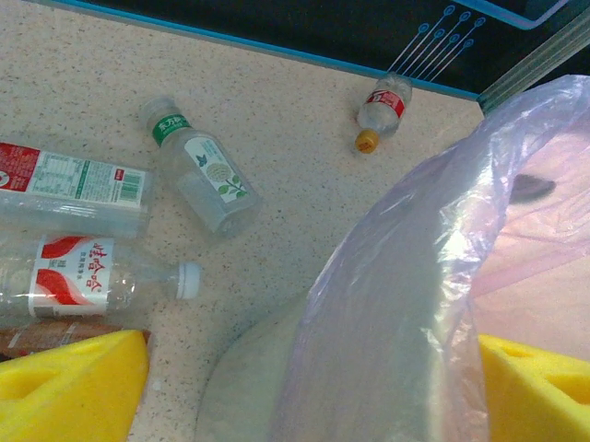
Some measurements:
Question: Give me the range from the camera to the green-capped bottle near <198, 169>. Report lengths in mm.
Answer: I'd say 338 mm.

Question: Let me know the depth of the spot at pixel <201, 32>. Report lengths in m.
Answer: The spot at pixel <201, 32> sits about 0.493 m away.

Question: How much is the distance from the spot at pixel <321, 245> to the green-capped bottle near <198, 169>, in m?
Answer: Somewhere around 0.174 m.

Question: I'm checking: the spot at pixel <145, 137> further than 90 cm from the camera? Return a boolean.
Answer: False

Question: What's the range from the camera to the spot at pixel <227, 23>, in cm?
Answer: Around 50.9 cm.

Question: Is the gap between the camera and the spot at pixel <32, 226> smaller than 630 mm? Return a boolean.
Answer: True

